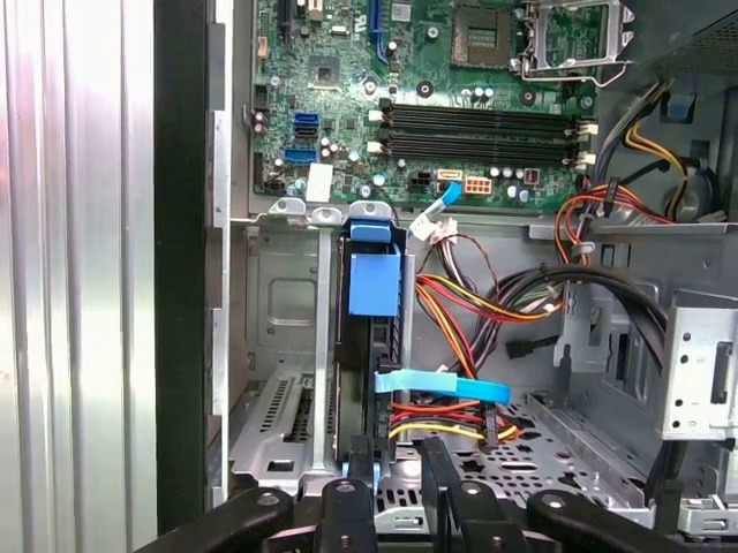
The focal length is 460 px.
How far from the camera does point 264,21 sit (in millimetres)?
310

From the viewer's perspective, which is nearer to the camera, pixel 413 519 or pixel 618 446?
pixel 413 519

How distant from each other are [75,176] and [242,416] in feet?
0.722

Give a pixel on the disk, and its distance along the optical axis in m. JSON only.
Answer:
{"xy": [374, 282], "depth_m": 0.193}

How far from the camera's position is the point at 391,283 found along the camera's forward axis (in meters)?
0.194

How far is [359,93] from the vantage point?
32.0 cm

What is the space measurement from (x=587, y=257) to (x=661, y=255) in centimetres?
6.5

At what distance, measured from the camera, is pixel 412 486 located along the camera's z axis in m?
0.214

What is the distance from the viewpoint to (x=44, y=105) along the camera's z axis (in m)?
0.326

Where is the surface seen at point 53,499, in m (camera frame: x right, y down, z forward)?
(-0.251, 0.173, 0.359)

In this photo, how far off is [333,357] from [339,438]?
37mm

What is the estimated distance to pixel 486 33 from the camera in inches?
12.56

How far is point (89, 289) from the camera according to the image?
0.343m

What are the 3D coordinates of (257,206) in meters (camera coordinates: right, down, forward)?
(-0.080, -0.054, 0.328)

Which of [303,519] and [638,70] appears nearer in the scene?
[303,519]

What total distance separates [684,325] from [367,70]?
0.819ft

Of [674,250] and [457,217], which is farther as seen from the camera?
[457,217]

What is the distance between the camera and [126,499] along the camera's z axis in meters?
0.363

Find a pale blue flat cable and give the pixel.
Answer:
(445, 386)
